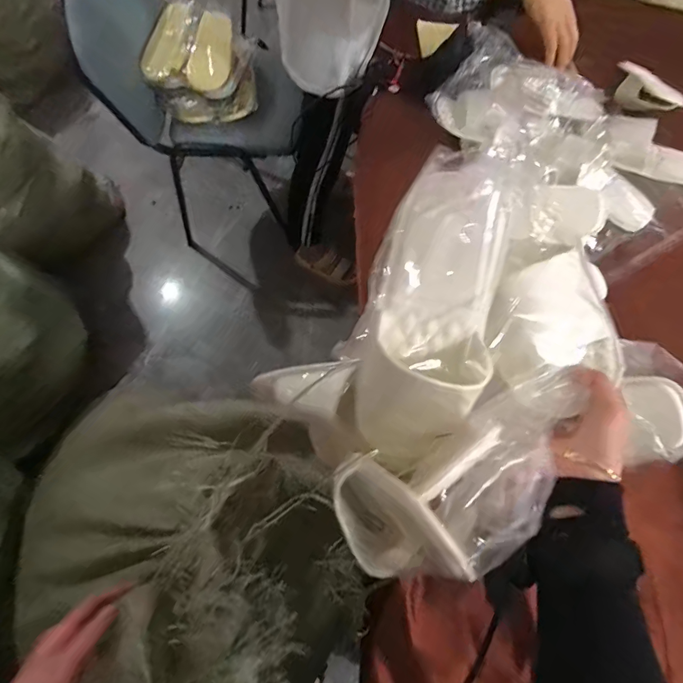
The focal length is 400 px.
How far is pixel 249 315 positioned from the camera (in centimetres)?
149.5

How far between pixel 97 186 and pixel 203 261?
45.7 cm

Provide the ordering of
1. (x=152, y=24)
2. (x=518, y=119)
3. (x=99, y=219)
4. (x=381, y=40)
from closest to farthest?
(x=518, y=119), (x=381, y=40), (x=152, y=24), (x=99, y=219)

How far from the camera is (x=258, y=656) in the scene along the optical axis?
47.3cm

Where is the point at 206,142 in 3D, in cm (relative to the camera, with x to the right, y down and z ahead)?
(-39.0, -57.9, 113.0)

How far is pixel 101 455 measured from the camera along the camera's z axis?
859 millimetres

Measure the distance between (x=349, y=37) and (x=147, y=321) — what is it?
1.181m

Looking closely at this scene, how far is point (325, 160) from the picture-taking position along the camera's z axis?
3.539ft

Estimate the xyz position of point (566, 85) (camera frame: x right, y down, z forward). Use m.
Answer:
(0.401, -0.455, 0.666)

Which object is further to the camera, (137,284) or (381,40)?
(137,284)

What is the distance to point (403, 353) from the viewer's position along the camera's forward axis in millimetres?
368

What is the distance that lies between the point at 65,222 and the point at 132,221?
22.7cm

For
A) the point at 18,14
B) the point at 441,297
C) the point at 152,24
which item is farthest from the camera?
the point at 18,14

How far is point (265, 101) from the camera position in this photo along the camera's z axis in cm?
118.0

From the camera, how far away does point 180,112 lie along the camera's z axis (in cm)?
108.8

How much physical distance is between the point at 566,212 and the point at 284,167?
1393 millimetres

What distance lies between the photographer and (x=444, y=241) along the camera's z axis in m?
0.312

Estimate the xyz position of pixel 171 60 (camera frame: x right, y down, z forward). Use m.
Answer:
(-0.469, -0.781, 1.063)

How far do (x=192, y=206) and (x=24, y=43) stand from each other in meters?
1.154

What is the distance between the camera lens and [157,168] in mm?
1604

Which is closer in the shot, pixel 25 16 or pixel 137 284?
pixel 137 284

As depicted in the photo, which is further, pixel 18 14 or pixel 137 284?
pixel 18 14

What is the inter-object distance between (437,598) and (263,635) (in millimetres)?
201
